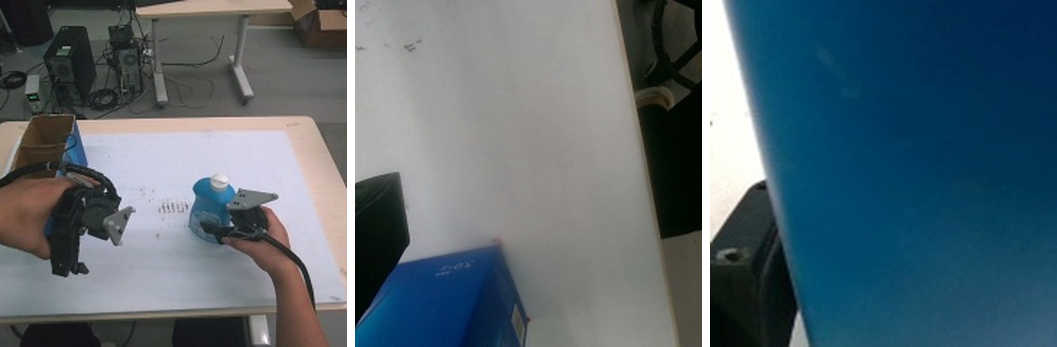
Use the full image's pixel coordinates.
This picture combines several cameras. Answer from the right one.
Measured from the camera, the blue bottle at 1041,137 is 3.9 centimetres away.
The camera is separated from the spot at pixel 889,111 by 3.9 centimetres.
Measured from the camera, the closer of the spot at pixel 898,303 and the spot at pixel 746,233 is the spot at pixel 898,303.
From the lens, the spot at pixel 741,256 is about 7.5 centimetres away.
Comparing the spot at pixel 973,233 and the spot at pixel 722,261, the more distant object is the spot at pixel 722,261.
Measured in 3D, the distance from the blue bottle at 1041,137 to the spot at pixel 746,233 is 5.5 centimetres.
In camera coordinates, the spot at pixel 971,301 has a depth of 5.3 centimetres.
